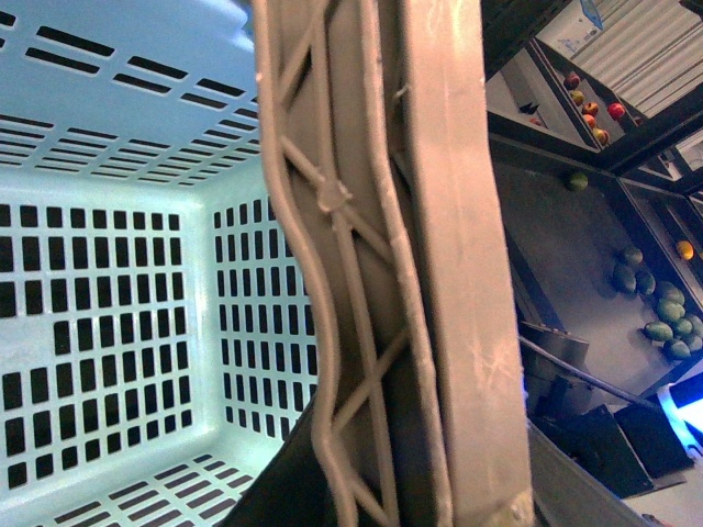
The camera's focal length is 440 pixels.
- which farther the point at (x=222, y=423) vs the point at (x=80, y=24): the point at (x=222, y=423)
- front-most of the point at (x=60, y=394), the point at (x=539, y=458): the point at (x=539, y=458)
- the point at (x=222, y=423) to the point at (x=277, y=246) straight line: 14.5 centimetres
